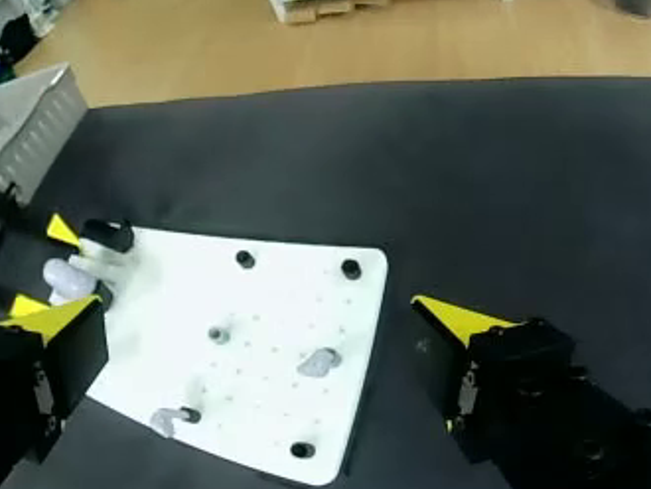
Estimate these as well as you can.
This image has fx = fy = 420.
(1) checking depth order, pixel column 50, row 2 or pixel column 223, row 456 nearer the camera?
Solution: pixel column 223, row 456
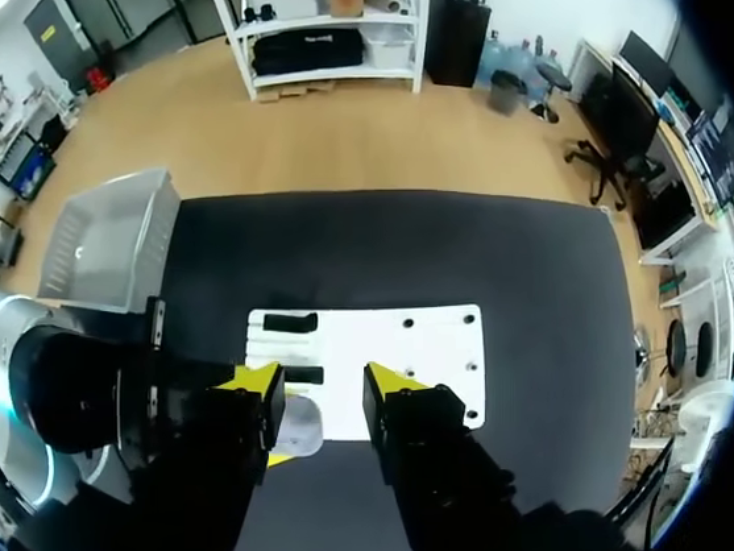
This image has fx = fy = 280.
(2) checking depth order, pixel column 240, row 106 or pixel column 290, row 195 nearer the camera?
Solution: pixel column 290, row 195
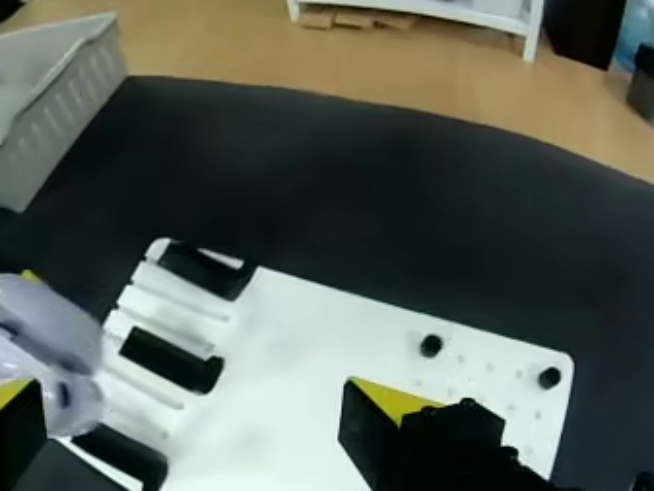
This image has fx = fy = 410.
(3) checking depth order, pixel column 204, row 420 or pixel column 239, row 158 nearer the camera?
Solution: pixel column 204, row 420
